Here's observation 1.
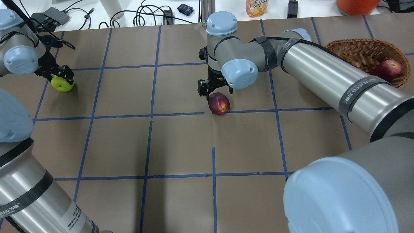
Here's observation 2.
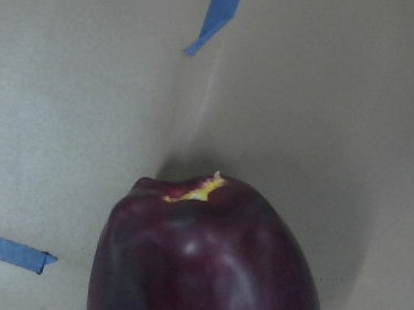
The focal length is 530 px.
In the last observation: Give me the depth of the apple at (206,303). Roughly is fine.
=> 16 centimetres
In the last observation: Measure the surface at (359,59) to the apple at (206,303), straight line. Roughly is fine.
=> 10 centimetres
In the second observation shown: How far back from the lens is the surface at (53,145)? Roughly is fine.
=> 20 centimetres
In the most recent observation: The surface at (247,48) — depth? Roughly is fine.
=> 19 centimetres
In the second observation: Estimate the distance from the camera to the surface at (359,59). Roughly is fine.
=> 20 centimetres
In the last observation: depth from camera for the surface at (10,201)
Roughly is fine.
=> 21 centimetres
